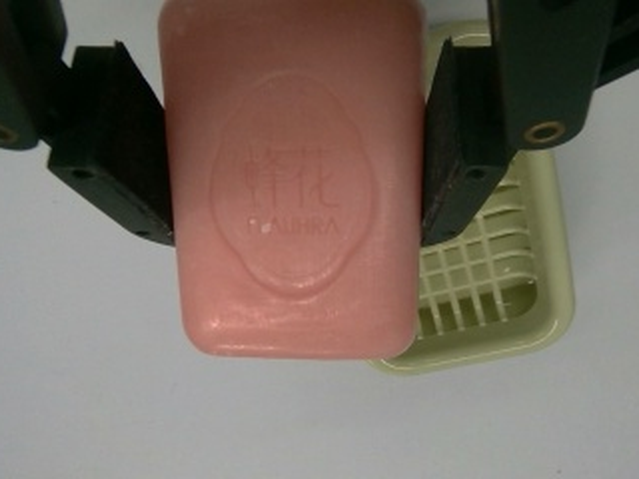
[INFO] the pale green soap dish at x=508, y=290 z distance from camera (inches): 6.8
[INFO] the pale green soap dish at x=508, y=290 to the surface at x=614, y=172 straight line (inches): 2.4
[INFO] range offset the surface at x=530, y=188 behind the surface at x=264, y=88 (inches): 2.6
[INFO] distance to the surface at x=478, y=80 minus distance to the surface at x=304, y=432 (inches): -6.8
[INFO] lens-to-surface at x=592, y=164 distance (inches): 6.4
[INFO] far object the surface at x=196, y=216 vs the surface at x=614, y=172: surface at x=614, y=172
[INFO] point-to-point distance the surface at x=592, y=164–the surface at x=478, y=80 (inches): 4.9
